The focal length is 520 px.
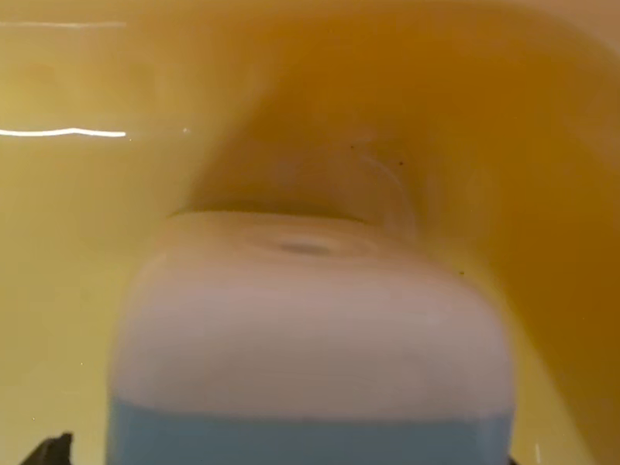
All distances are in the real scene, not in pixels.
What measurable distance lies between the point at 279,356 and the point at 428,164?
0.088 m

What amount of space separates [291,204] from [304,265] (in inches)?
2.72

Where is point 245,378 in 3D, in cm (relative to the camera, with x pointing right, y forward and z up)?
(-0.8, 6.3, -1.6)

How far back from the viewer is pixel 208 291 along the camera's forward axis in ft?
0.213

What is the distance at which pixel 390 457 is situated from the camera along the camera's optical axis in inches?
2.63

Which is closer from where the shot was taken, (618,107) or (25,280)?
(618,107)

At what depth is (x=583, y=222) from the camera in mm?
106

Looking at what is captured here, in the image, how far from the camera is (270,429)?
0.209ft

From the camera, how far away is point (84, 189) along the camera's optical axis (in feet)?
0.432

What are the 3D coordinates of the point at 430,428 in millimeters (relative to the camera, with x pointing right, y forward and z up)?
(14, 67, -21)

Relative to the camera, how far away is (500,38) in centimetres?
7.8

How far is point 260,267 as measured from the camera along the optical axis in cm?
6.9

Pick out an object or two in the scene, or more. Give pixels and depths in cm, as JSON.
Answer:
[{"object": "mint green sharpener", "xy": [308, 360], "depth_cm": 6.4}]

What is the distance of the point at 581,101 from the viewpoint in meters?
0.085

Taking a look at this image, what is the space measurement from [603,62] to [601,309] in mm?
53

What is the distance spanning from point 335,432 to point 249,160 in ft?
0.271

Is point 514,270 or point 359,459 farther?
point 514,270

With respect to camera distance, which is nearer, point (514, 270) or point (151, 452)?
point (151, 452)
